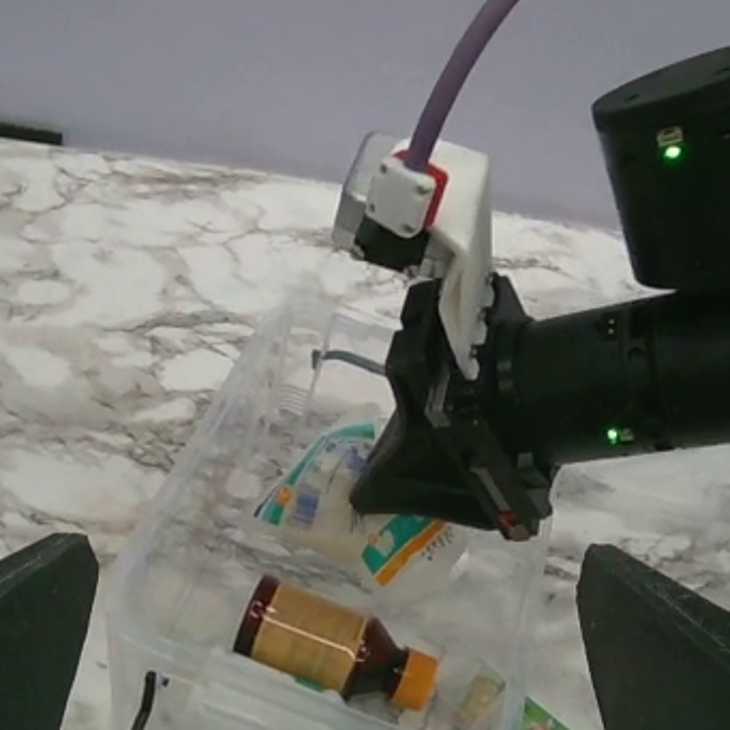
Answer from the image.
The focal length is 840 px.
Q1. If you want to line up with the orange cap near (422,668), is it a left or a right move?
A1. Right.

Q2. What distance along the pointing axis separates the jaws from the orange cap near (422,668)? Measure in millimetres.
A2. 106 millimetres.

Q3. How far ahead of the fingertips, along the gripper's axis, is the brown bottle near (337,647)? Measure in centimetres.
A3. 10.9 centimetres.

